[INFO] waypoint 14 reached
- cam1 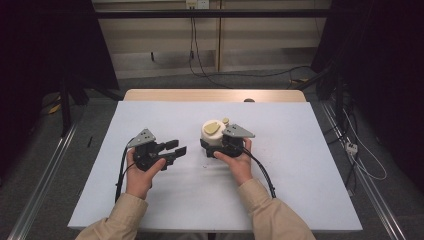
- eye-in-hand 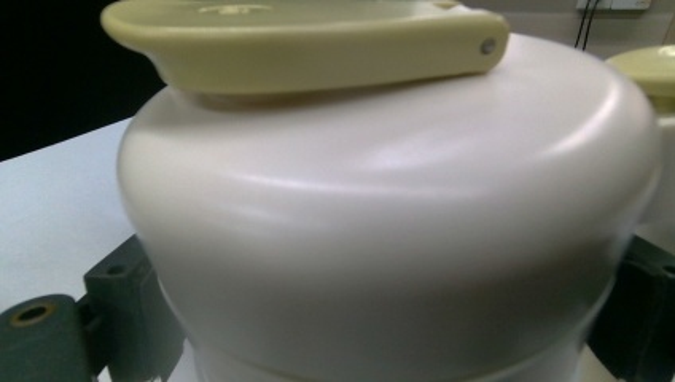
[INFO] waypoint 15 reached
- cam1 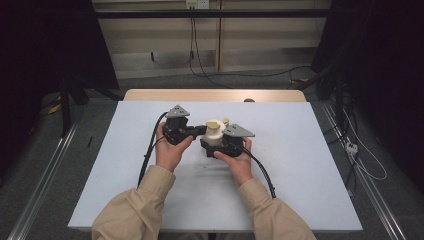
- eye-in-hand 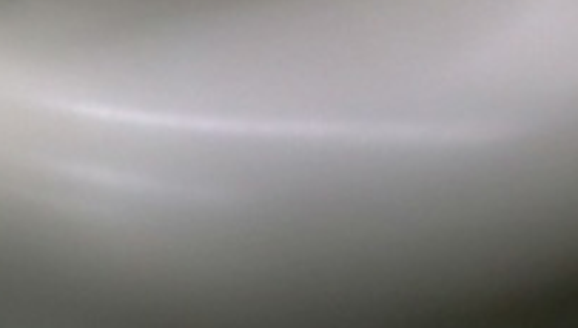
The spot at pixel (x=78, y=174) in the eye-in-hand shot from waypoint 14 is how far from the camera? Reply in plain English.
The distance from the camera to the spot at pixel (x=78, y=174) in the eye-in-hand shot from waypoint 14 comes out to 0.289 m.
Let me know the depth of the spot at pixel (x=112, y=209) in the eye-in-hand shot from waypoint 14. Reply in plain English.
The depth of the spot at pixel (x=112, y=209) in the eye-in-hand shot from waypoint 14 is 0.240 m.
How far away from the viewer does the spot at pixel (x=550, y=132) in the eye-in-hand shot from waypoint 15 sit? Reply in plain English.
The image puts the spot at pixel (x=550, y=132) in the eye-in-hand shot from waypoint 15 at a depth of 0.047 m.
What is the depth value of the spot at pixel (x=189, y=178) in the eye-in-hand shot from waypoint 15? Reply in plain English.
Looking through the camera, the spot at pixel (x=189, y=178) in the eye-in-hand shot from waypoint 15 is about 0.046 m away.
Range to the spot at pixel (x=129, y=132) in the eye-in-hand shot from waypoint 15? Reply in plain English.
The depth of the spot at pixel (x=129, y=132) in the eye-in-hand shot from waypoint 15 is 0.048 m.
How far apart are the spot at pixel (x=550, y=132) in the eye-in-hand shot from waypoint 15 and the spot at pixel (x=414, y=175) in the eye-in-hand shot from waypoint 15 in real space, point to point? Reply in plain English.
The distance of the spot at pixel (x=550, y=132) in the eye-in-hand shot from waypoint 15 from the spot at pixel (x=414, y=175) in the eye-in-hand shot from waypoint 15 is about 0.011 m.
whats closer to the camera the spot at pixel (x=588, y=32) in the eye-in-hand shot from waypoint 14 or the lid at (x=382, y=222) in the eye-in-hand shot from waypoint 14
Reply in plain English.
For the spot at pixel (x=588, y=32) in the eye-in-hand shot from waypoint 14 versus the lid at (x=382, y=222) in the eye-in-hand shot from waypoint 14, closer to the camera is the lid at (x=382, y=222) in the eye-in-hand shot from waypoint 14.
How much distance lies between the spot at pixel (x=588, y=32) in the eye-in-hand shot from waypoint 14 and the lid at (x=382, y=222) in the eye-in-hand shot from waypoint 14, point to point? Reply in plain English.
A straight line from the spot at pixel (x=588, y=32) in the eye-in-hand shot from waypoint 14 to the lid at (x=382, y=222) in the eye-in-hand shot from waypoint 14 would be 1.388 m long.
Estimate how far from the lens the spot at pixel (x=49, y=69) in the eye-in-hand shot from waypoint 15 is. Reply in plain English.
The range from the camera to the spot at pixel (x=49, y=69) in the eye-in-hand shot from waypoint 15 is 0.053 m.
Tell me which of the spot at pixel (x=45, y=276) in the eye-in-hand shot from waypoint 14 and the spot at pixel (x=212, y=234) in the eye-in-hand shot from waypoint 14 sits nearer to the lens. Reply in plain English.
Of the spot at pixel (x=45, y=276) in the eye-in-hand shot from waypoint 14 and the spot at pixel (x=212, y=234) in the eye-in-hand shot from waypoint 14, nearest the camera position is the spot at pixel (x=212, y=234) in the eye-in-hand shot from waypoint 14.
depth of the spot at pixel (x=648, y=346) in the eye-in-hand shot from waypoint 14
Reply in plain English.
The camera sees the spot at pixel (x=648, y=346) in the eye-in-hand shot from waypoint 14 at a depth of 0.064 m.
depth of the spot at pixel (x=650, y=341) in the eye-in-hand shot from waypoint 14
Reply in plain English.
The distance from the camera to the spot at pixel (x=650, y=341) in the eye-in-hand shot from waypoint 14 comes out to 0.064 m.
